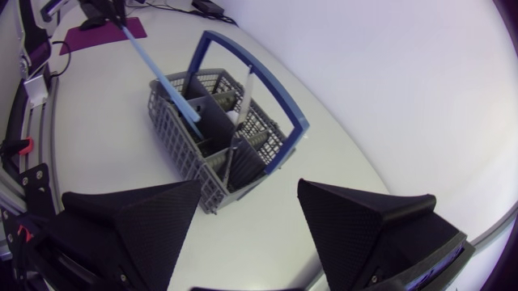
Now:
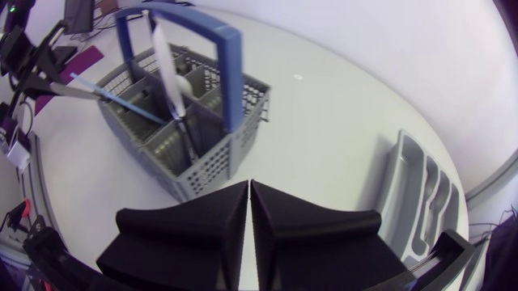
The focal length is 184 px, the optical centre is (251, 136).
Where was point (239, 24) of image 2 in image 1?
[271, 65]
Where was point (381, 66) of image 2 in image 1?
[372, 145]
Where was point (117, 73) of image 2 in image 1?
[179, 77]
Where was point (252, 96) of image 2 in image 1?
[280, 148]
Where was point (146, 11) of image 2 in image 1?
[249, 65]
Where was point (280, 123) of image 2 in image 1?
[282, 169]
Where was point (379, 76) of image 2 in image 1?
[367, 152]
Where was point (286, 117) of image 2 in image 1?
[288, 166]
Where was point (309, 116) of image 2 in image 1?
[304, 171]
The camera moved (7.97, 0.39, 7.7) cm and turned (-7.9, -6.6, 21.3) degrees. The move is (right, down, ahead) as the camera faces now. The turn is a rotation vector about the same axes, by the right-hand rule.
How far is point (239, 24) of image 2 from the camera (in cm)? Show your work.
Same point in image 1: (271, 65)
Lens distortion: too large to triangulate
Depth ≈ 62.0 cm
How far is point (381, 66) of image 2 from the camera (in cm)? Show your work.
Same point in image 1: (372, 145)
Lens distortion: too large to triangulate
Depth ≈ 48.8 cm
